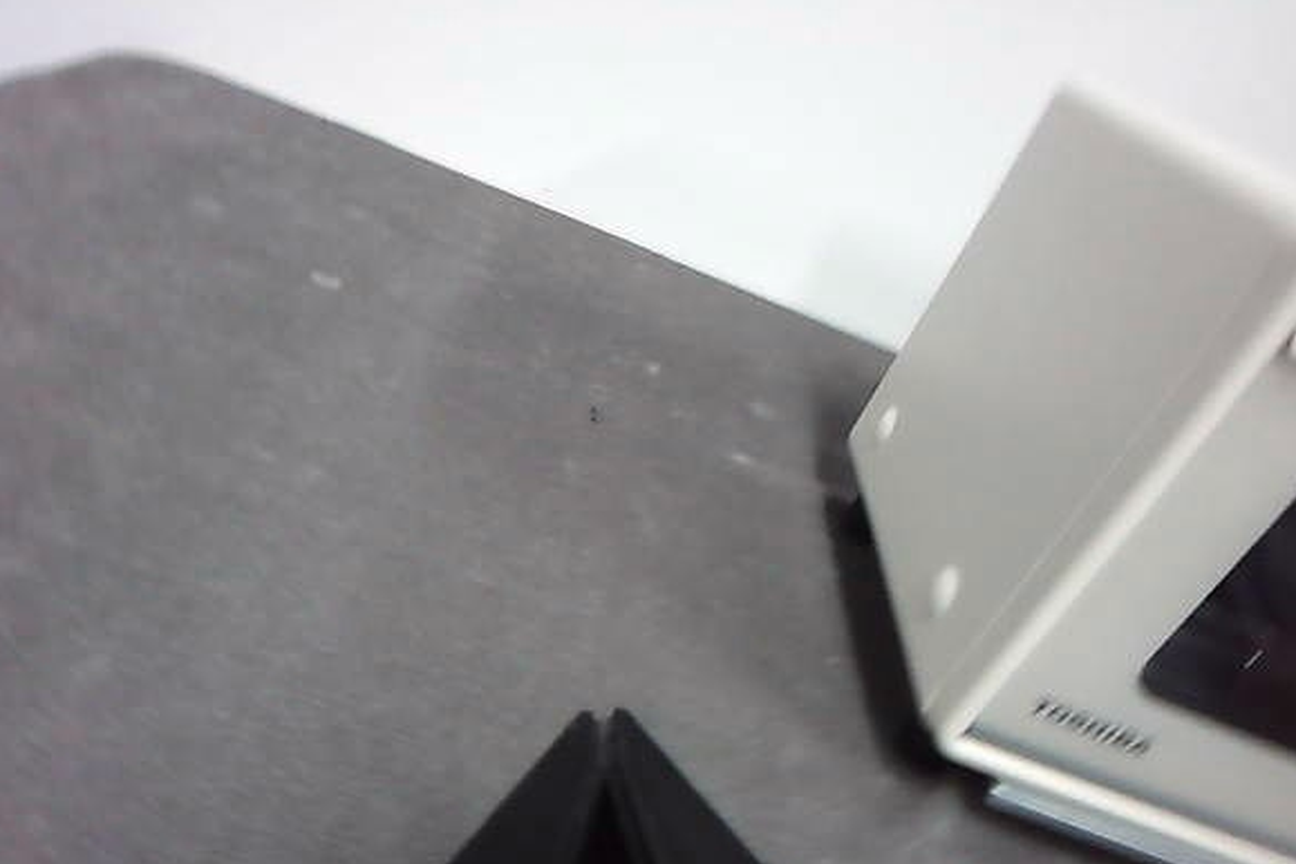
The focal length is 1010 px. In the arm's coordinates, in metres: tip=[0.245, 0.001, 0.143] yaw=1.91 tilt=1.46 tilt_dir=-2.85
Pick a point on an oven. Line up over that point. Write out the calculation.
Oven: pixel (1093, 468)
Going straight down, the gripper lands: below the image
Error right in the image ≈ 0.145 m
Error up in the image ≈ 0.165 m
Image right, in the arm's axes = (cos(yaw), sin(yaw)) = (cos(1.91), sin(1.91)) = (-0.333, 0.943)
Image up, in the arm's axes = (-sin(yaw), cos(yaw)) = (-0.943, -0.333)
Move = error right × image right + error up × image up = 0.145 × (-0.333, 0.943) + 0.165 × (-0.943, -0.333) = (-0.204, 0.082) m
Target = tip + move = (0.245, 0.001) + (-0.204, 0.082) = (0.041, 0.083) m
Distance to move = √((-0.204)² + 0.082²) = 0.220 m
Lined up to begin with (within 0.02 m)? 0.220 ≥ 0.02, so no
